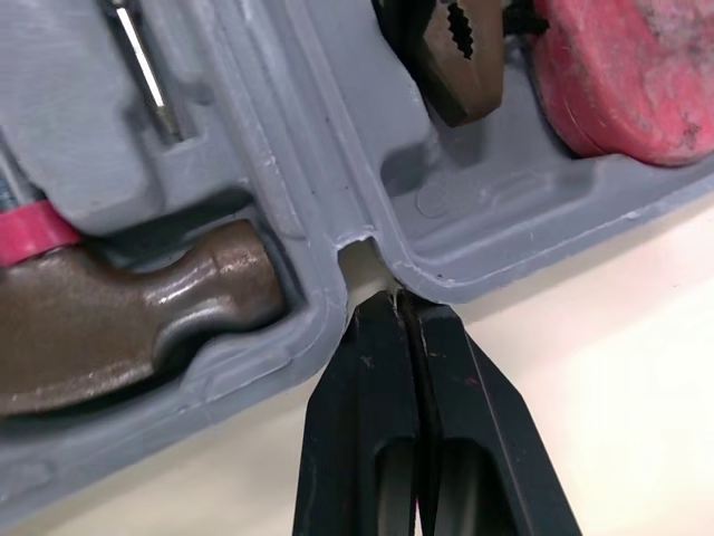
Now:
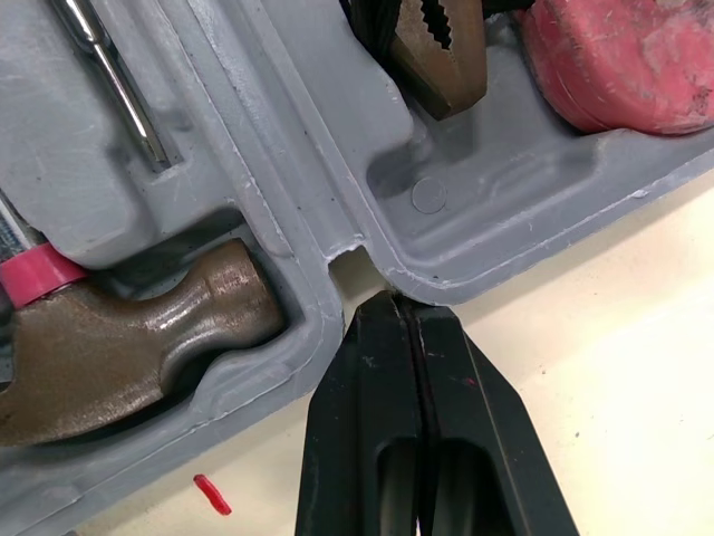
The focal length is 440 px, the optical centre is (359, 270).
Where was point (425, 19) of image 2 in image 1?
moved
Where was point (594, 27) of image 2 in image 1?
moved
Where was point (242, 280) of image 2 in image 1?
moved
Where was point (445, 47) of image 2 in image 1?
moved
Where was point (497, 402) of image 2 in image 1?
on the gripper
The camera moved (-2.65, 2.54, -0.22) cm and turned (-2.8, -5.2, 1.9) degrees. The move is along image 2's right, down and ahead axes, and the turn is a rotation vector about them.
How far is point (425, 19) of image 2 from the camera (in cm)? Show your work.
Same point in image 1: it moved, so can't triangulate
Estimated depth ≈ 9.1 cm
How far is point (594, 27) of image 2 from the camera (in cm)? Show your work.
Same point in image 1: it moved, so can't triangulate
Estimated depth ≈ 8.5 cm
